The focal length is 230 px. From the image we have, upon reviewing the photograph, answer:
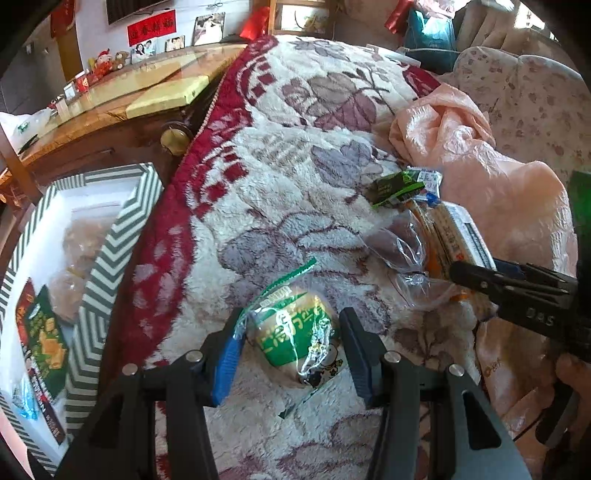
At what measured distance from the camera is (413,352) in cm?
15.7

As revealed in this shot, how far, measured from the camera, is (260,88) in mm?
316

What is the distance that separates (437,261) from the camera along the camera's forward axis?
17.1cm

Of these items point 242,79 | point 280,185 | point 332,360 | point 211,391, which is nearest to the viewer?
point 211,391

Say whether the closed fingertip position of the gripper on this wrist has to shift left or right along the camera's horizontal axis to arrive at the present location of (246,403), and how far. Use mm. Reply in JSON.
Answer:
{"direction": "left", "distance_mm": 31}

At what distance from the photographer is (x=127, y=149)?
1.450 feet

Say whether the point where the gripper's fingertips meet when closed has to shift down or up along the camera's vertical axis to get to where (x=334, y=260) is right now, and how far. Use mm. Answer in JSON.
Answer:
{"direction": "up", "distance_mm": 30}

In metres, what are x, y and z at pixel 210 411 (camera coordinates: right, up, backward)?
(-0.058, -0.111, -0.124)

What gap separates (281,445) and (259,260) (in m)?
0.14

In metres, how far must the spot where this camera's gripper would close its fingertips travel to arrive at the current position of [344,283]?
0.06

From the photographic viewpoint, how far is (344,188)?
0.24 m

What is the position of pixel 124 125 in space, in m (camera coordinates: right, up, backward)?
(-0.408, 0.315, -0.369)

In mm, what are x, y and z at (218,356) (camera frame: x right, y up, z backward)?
(-28, -38, -76)

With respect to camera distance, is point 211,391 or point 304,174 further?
point 304,174

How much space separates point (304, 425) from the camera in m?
0.12

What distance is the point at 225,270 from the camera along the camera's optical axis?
177 mm

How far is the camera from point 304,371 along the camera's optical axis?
91mm

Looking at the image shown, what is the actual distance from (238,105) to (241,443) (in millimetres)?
452

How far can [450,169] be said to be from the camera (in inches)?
9.14

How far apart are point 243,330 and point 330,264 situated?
0.10 meters

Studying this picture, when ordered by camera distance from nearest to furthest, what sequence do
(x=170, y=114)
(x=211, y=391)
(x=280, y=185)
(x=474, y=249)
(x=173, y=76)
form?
(x=211, y=391)
(x=474, y=249)
(x=280, y=185)
(x=170, y=114)
(x=173, y=76)

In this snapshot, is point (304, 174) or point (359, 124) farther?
point (359, 124)

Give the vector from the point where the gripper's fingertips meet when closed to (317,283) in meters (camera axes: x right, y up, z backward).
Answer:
(0.020, 0.013, -0.042)

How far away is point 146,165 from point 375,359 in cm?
24.0

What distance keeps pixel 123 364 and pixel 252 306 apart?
14.8 cm

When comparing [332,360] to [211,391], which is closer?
[211,391]

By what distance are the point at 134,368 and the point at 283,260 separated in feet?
0.46
